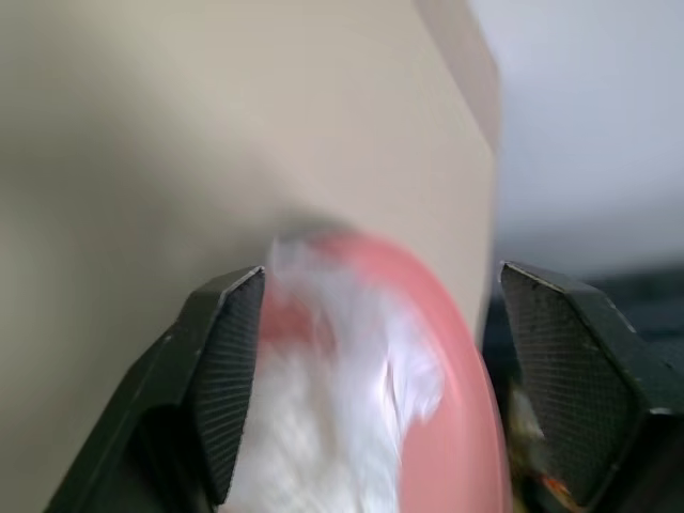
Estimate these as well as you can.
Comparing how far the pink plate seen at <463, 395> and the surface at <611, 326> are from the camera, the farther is the pink plate seen at <463, 395>.
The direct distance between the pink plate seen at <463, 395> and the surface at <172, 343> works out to 8.3 inches.
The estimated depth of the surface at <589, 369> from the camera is 2.6 inches.
